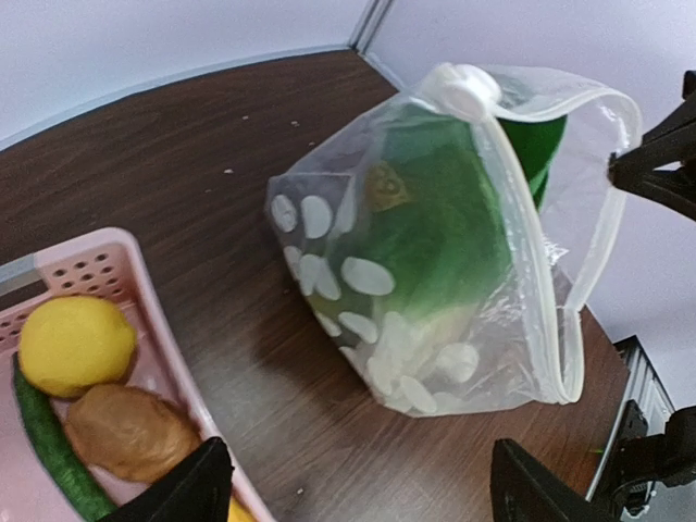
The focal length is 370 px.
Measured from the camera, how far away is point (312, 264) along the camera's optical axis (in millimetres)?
247

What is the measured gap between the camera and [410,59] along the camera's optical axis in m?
0.538

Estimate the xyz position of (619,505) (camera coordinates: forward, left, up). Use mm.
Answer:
(324, -340, -302)

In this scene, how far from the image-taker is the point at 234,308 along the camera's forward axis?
0.280 meters

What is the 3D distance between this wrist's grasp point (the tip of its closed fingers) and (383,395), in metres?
0.181

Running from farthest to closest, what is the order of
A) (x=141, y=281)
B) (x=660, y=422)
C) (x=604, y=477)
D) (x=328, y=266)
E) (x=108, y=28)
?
(x=660, y=422)
(x=604, y=477)
(x=108, y=28)
(x=328, y=266)
(x=141, y=281)

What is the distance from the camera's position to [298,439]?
9.98 inches

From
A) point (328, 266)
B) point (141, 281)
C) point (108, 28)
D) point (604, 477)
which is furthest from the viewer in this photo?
point (604, 477)

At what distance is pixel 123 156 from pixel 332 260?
0.248 metres

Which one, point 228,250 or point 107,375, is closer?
point 107,375

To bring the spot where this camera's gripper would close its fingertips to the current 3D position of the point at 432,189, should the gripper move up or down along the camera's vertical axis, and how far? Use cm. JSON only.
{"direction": "up", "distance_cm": 8.9}

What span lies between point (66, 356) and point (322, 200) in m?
0.183

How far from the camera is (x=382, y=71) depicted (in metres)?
0.558

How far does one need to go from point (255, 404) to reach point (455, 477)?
7.34 inches

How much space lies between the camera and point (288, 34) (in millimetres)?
457

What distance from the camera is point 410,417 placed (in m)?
0.296

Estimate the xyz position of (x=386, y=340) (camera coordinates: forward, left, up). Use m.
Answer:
(0.227, -0.018, -0.043)

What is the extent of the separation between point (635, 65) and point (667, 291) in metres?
0.332

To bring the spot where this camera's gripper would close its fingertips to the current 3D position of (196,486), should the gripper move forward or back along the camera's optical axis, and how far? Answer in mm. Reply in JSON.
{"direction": "back", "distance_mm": 23}

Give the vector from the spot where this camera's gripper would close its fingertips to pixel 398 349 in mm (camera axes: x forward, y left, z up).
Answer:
(131, -25, 5)

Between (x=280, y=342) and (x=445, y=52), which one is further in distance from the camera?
(x=445, y=52)

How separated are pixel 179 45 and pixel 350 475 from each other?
48.8cm

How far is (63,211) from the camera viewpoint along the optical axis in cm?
24.9

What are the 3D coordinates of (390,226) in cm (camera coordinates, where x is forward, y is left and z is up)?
(18.2, -1.7, 2.3)

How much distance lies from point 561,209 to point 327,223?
137 millimetres

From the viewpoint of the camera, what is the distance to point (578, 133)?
148 mm

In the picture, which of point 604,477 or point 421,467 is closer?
point 421,467
